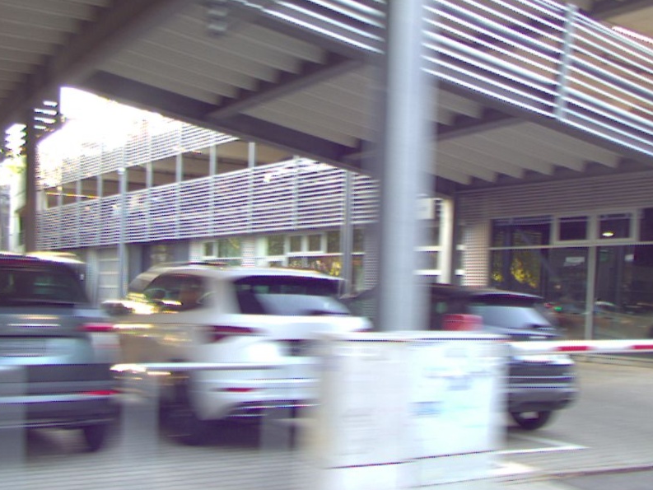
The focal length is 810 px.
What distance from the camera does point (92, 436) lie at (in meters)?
6.23

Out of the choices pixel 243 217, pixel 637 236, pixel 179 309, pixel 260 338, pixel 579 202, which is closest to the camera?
pixel 260 338

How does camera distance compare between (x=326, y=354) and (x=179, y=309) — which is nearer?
(x=326, y=354)

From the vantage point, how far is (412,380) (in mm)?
5215

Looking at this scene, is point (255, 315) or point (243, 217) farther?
point (243, 217)

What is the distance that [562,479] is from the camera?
6130 millimetres

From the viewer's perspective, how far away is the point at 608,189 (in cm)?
1779

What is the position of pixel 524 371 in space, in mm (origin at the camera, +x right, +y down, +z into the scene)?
(1895, 1165, 7832)

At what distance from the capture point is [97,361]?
594 cm

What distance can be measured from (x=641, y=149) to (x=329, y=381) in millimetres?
11968

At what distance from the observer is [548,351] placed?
8.34m

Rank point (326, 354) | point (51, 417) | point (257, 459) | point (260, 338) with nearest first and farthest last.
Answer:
point (326, 354)
point (51, 417)
point (257, 459)
point (260, 338)

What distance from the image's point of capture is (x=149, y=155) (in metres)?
36.4

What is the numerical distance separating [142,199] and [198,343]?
33.7 metres

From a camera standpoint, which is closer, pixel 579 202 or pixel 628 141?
pixel 628 141

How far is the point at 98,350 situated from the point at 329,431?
83.2 inches

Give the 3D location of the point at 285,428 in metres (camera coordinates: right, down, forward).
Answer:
(-0.40, 1.71, 7.71)

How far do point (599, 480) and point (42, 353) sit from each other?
4.25 metres

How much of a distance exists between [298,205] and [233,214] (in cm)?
421

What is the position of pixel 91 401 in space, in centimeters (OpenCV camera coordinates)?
(-176, 112, 589)

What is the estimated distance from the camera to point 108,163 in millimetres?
40674

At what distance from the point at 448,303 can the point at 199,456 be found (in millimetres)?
2702

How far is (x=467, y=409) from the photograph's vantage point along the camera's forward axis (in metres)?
5.48
